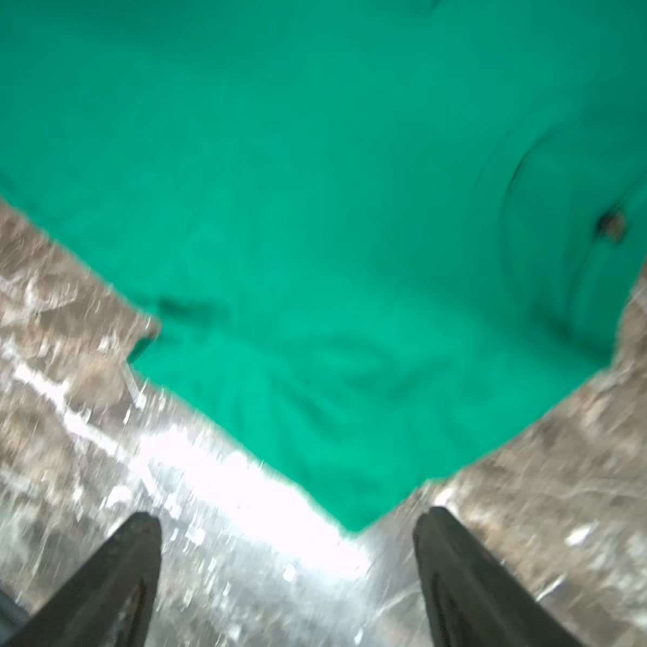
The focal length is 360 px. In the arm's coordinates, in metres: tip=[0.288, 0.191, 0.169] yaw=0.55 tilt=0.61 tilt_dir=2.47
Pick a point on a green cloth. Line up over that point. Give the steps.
Green cloth: pixel (338, 180)
Where the gripper would land: (343, 426)
Offset right in the image: about -0.001 m
Offset up in the image: about 0.160 m
Image right, in the arm's axes = (cos(yaw), sin(yaw)) = (cos(0.55), sin(0.55)) = (0.853, 0.523)
Image up, in the arm's axes = (-sin(yaw), cos(yaw)) = (-0.523, 0.853)
Move = offset right * image right + offset up * image up = -0.001 * (0.853, 0.523) + 0.160 * (-0.523, 0.853) = (-0.085, 0.136) m
New position = tip + move = (0.288, 0.191) + (-0.085, 0.136) = (0.203, 0.327) m
Length of the move = sqrt((-0.085)^2 + 0.136^2) = 0.160 m
Lined up before moving (within 0.02 m)? 0.160 >= 0.02, so no
